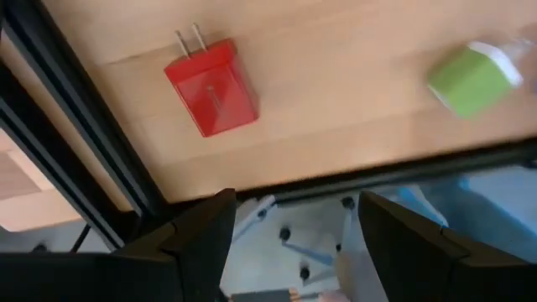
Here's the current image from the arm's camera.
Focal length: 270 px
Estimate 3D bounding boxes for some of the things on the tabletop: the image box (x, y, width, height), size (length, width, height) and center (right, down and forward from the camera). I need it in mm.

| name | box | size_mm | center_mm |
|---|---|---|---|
| green and white bottle | [428, 39, 105, 78] | [71, 33, 34] | [146, -56, 178] |

